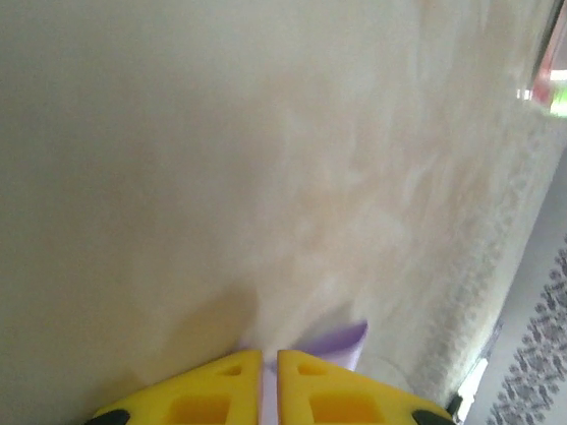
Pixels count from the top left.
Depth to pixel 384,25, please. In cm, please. About 9.4 cm from the camera.
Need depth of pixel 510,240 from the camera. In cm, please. 40.2 cm or so.
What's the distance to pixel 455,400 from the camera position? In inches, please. Maybe 19.6 in.
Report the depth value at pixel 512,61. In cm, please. Maybe 18.9 cm.
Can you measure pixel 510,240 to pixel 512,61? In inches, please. Around 10.3 in.
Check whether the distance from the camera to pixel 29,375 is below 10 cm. yes
